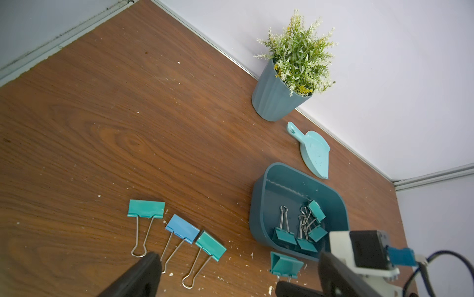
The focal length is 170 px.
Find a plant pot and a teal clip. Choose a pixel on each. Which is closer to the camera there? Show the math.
Plant pot: pixel (274, 103), depth ≈ 42.9 cm
Teal clip: pixel (142, 208), depth ≈ 26.5 cm
Comparison: 26.5 < 42.9
Closer: teal clip
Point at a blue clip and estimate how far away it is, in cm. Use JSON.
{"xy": [178, 226], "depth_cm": 27.7}
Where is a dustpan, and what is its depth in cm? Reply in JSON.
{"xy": [315, 149], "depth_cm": 54.8}
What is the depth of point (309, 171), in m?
0.51
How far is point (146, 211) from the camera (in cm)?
26.7
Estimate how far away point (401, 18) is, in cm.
38.7
